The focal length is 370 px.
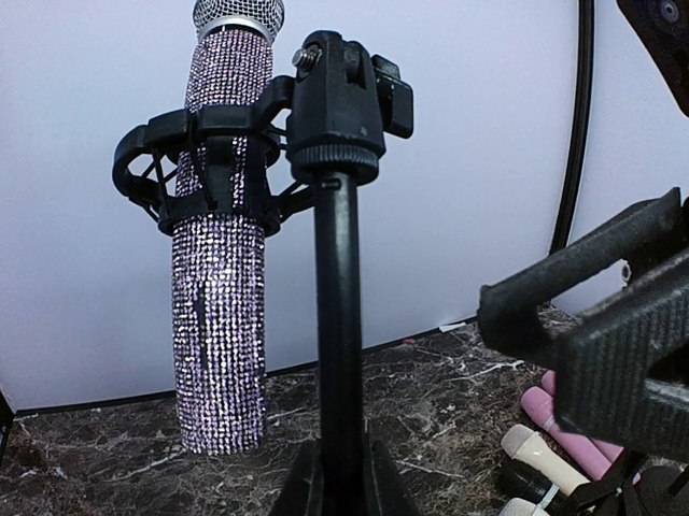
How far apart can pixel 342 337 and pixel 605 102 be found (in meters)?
0.907

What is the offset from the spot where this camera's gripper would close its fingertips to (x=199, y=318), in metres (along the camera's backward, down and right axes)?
(-0.030, -0.033, -0.050)

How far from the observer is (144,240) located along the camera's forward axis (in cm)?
43.0

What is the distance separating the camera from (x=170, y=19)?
344mm

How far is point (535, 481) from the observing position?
322 millimetres

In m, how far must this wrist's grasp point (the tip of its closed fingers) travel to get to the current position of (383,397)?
0.458

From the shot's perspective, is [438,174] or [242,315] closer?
[242,315]

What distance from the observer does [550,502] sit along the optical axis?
29.9 cm

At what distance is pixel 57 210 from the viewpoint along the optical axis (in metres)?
0.365

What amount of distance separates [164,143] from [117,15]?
365 mm

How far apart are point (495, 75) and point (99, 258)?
695mm

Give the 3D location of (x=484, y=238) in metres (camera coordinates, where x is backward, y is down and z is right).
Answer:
(-0.693, -0.042, 0.297)

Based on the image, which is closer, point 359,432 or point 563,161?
point 359,432

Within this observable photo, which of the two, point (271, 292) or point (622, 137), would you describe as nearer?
point (271, 292)

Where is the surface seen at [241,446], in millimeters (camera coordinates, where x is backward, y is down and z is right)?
(-121, 69, -34)

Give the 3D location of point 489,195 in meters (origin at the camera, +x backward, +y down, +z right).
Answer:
(-0.658, -0.123, 0.293)

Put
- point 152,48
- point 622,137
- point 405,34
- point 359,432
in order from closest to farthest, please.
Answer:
point 359,432 < point 152,48 < point 405,34 < point 622,137

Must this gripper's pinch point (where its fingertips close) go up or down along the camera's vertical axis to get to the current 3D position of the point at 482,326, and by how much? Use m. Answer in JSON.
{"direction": "up", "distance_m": 0.036}

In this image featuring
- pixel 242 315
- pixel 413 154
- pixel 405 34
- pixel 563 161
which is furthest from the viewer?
pixel 563 161

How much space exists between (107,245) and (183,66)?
0.795ft

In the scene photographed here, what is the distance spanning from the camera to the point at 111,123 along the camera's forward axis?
1.186 feet

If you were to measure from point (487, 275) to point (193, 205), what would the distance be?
72.0 cm

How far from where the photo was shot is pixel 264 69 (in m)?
0.149

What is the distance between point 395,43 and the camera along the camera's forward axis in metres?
0.472

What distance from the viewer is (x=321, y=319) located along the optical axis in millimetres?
80

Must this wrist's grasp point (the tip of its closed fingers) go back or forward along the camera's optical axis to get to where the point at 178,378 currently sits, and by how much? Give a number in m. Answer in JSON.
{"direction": "forward", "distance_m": 0.032}

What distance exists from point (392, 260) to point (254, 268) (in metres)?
0.493
